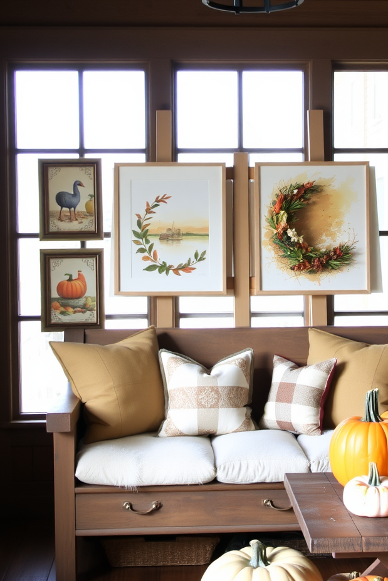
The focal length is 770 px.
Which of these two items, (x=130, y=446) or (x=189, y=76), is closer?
(x=130, y=446)

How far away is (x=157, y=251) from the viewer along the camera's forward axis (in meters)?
3.80

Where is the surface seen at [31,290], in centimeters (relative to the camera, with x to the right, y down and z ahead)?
(-82, 0, 394)

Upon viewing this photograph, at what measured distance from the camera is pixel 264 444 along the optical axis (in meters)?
3.10

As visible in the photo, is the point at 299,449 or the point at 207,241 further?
the point at 207,241

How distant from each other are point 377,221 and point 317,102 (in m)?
0.67

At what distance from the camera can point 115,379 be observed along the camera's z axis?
3.29m

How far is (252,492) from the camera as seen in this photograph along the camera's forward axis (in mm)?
3024

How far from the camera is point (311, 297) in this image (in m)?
3.81

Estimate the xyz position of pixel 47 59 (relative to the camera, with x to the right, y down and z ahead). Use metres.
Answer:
(-0.72, -1.14, 3.85)

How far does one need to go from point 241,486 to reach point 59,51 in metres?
2.27

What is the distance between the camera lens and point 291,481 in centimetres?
252

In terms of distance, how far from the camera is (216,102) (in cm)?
393

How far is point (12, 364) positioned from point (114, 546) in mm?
1155

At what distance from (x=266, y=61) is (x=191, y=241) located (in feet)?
3.23

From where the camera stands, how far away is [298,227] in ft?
12.4

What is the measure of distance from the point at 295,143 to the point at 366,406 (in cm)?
199

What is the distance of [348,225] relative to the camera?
378 centimetres

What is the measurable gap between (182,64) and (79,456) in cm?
203

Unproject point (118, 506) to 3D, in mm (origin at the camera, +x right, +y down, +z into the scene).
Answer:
(-295, 853, 3029)
